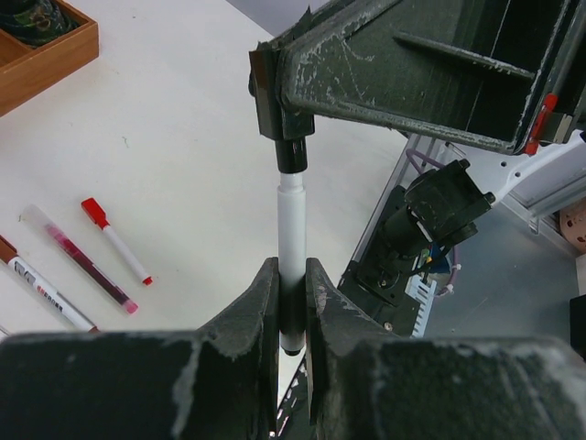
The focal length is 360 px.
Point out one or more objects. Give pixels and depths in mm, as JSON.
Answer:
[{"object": "white-barrelled pen", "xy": [291, 234], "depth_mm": 109}, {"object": "black cap", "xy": [293, 151], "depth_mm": 97}]

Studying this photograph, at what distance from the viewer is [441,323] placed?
478 millimetres

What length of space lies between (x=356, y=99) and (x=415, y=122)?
20mm

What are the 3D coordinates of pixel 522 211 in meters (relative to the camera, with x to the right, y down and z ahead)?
(0.440, -0.016, 0.697)

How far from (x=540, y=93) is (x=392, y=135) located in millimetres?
559

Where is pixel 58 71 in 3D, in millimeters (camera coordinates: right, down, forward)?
(-277, -170, 407)

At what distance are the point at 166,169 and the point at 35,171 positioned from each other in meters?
0.127

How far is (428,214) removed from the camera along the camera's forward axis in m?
0.398

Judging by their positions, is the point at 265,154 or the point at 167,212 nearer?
the point at 167,212

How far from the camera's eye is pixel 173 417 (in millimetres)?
31

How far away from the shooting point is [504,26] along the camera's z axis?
109mm

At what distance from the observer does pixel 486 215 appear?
0.642 m

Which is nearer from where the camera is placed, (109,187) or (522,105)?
(522,105)

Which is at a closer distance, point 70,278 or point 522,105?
point 522,105

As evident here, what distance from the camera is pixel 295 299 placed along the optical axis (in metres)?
0.120

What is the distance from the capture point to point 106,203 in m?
0.372

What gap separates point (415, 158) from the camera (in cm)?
62.9

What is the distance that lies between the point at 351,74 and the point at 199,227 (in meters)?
0.340
